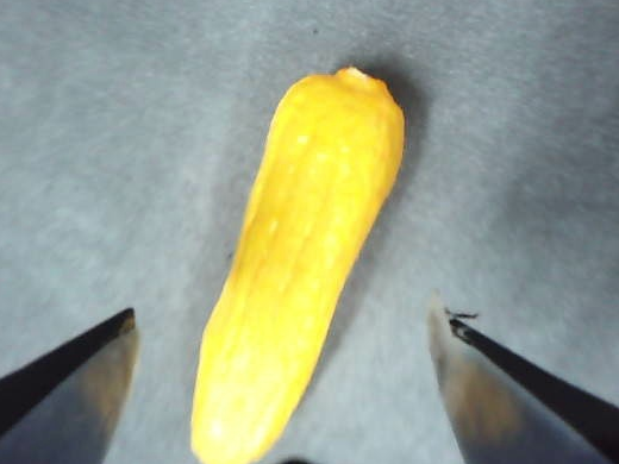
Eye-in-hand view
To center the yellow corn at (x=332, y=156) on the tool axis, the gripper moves 13 mm to the right and 34 mm up.
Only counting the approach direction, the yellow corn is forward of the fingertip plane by 35 mm.
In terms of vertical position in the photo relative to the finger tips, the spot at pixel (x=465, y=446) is further down.
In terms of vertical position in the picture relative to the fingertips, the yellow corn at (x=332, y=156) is further up.
